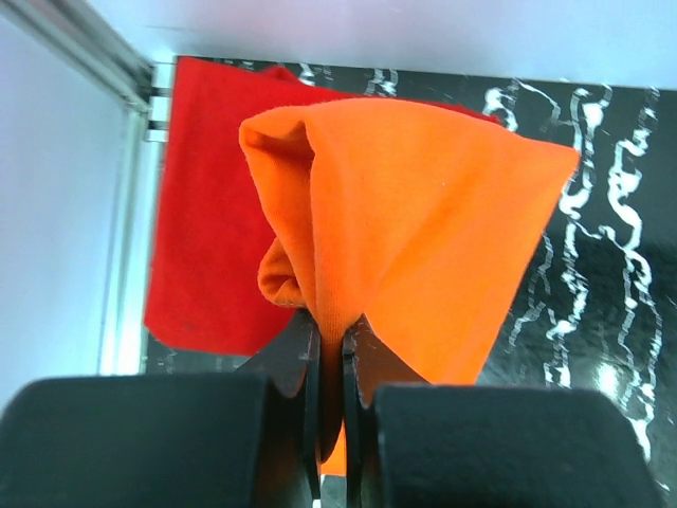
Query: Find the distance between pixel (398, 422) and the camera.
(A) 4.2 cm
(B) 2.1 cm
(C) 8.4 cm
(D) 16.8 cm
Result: A
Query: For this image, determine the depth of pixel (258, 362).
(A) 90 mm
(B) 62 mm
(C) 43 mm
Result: A
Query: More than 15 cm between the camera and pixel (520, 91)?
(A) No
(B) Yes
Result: B
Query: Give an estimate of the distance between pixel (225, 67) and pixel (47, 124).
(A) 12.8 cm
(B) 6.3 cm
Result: A
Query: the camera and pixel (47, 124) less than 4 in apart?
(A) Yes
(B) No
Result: B
